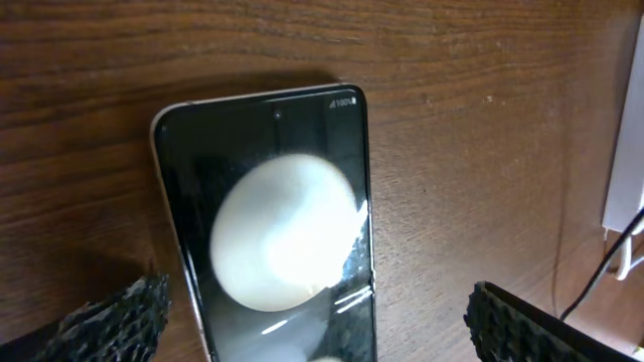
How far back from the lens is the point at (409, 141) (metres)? 0.15
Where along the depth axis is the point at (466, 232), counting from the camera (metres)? 0.19
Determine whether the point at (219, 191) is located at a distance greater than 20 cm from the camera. no
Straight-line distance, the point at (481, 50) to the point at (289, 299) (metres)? 0.15
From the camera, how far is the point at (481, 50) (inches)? 6
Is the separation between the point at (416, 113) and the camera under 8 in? yes
